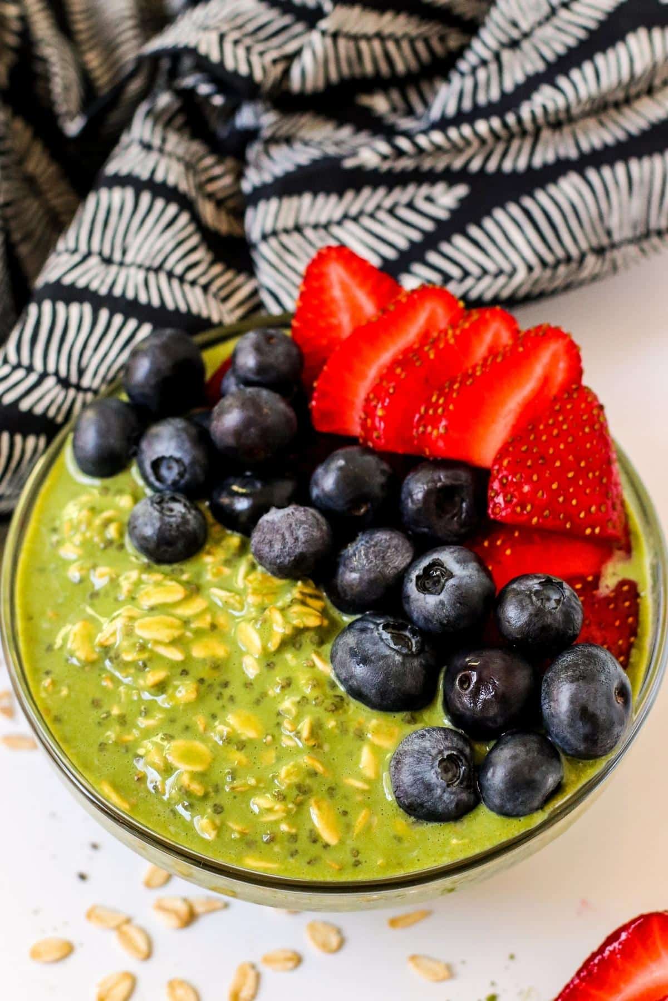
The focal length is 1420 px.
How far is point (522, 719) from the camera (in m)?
0.202
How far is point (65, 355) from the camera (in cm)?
27.2
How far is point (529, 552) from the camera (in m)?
0.219
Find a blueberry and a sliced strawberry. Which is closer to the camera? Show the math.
Blueberry: at (586, 700), depth ≈ 19.6 cm
Sliced strawberry: at (498, 396), depth ≈ 22.2 cm
Compare the depths: 19.6 < 22.2
Closer: blueberry
